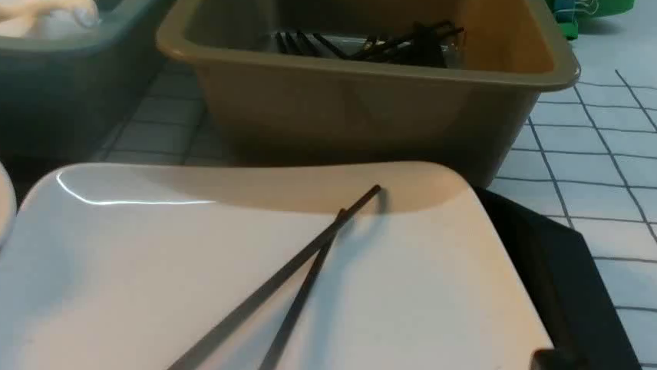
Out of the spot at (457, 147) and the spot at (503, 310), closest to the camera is the spot at (503, 310).
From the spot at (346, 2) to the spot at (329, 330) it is 38 cm.
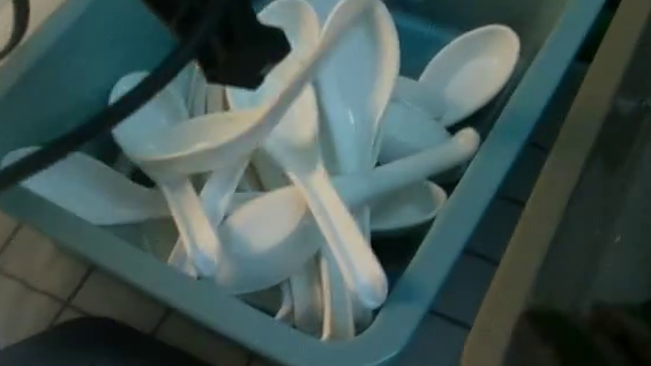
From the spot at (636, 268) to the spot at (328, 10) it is 19 cm.
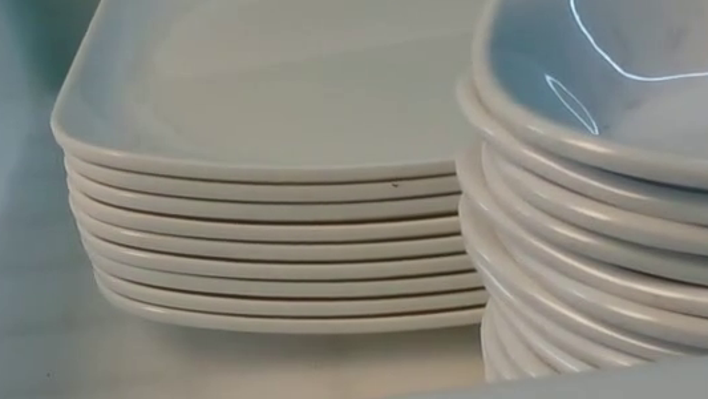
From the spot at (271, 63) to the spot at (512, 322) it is 23 cm.
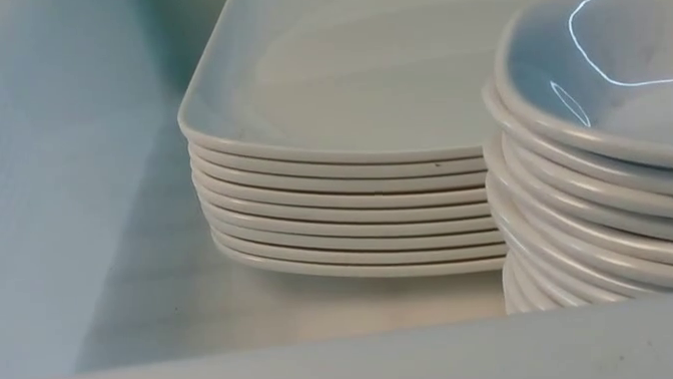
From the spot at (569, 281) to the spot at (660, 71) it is 9 cm.
